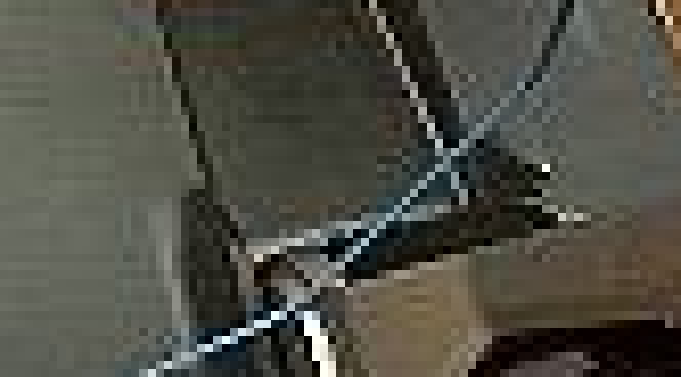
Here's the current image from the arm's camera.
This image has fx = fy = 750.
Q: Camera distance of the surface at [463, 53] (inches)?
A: approximately 21.4 inches
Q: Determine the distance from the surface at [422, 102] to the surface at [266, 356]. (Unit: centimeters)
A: approximately 25.0 centimeters
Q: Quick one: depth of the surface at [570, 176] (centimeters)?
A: approximately 54.2 centimeters
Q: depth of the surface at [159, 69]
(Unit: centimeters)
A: approximately 44.5 centimeters
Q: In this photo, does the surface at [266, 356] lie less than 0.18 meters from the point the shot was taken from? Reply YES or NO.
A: NO
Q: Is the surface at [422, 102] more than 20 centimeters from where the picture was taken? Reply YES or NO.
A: YES
